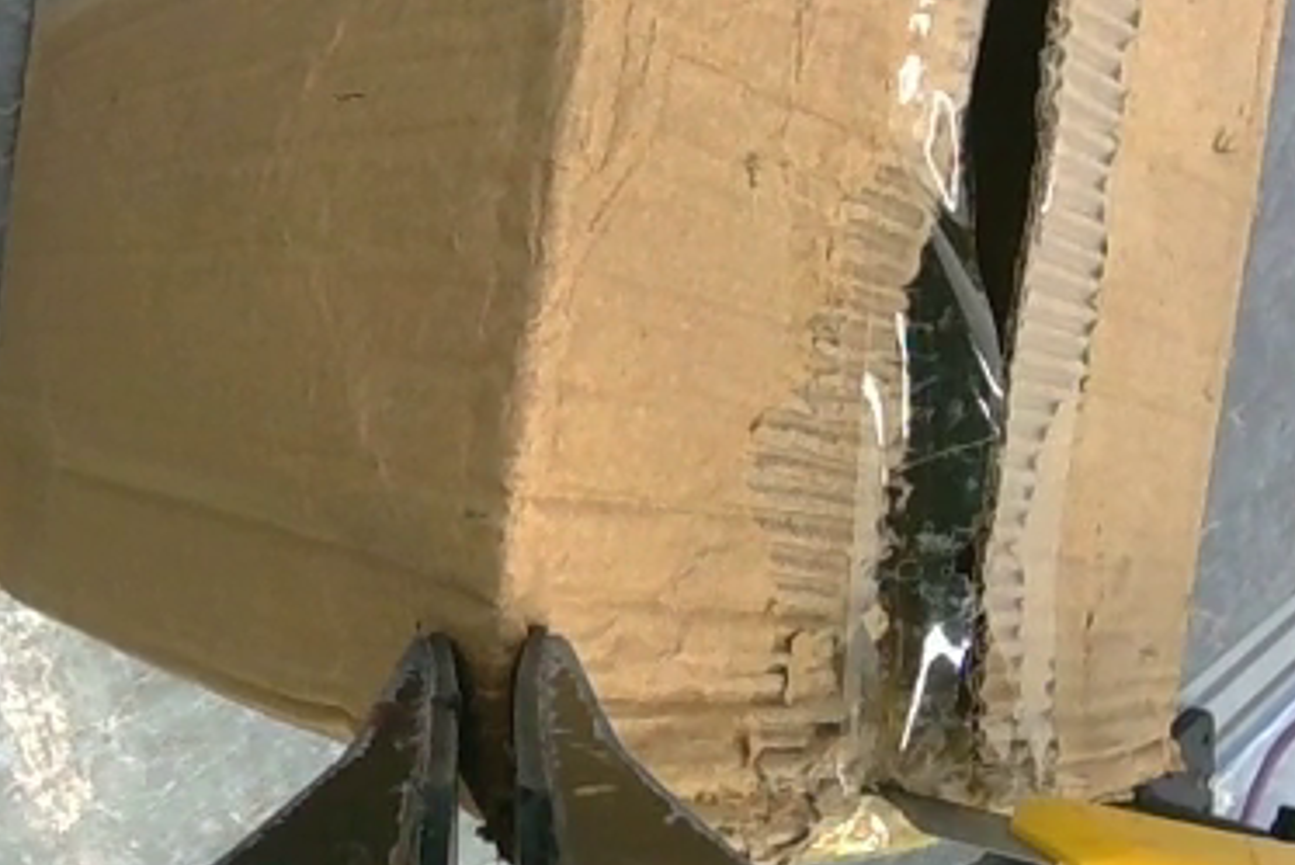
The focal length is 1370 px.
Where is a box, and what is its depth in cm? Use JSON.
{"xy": [512, 119], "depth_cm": 13.7}
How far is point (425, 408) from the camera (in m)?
0.146
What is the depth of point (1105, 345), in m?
0.202
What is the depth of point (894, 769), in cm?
18.3
